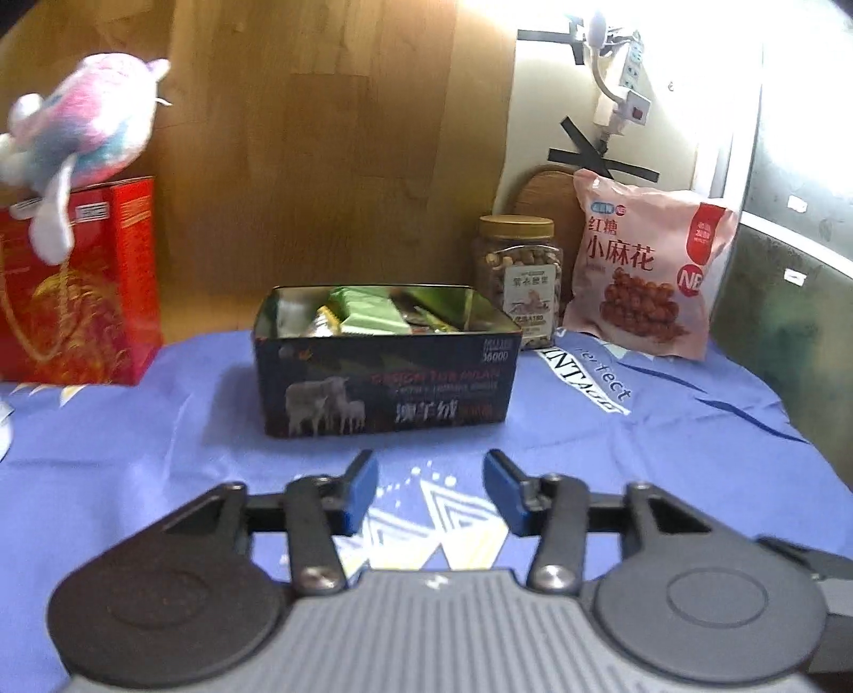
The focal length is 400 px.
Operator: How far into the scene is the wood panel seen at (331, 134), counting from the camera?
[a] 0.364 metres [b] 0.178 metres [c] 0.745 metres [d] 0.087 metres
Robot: a
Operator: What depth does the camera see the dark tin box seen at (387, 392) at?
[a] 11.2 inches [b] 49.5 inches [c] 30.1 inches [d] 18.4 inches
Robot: a
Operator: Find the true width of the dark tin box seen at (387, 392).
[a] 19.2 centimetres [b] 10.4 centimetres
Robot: a
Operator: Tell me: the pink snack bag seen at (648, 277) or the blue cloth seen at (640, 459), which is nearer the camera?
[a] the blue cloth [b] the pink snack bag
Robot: a
